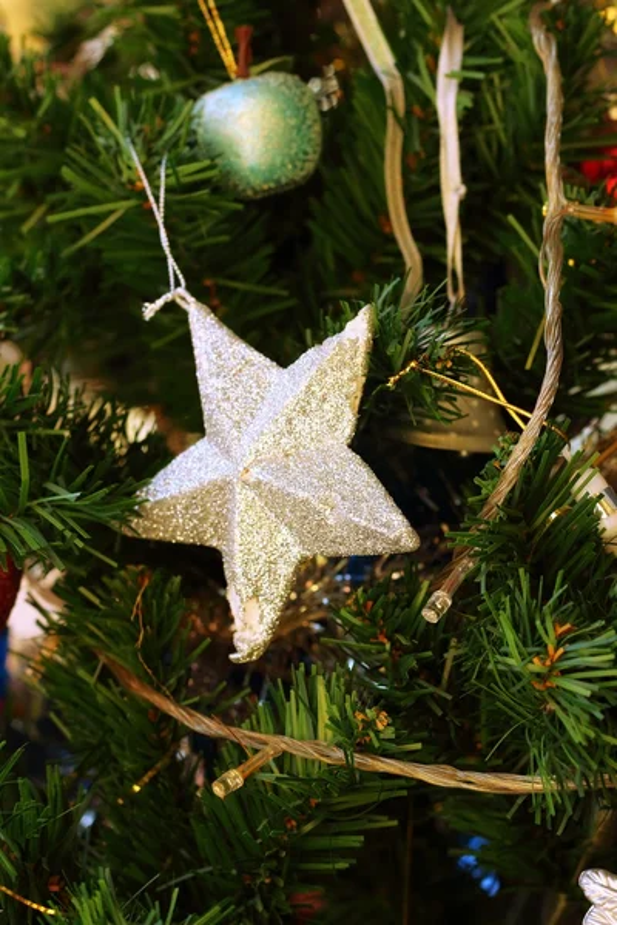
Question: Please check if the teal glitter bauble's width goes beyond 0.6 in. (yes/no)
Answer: yes

